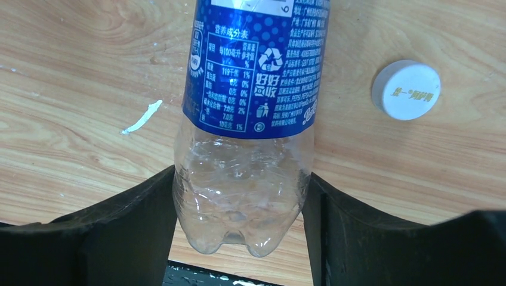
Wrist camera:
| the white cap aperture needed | 3 cm |
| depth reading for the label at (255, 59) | 8 cm |
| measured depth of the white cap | 13 cm |
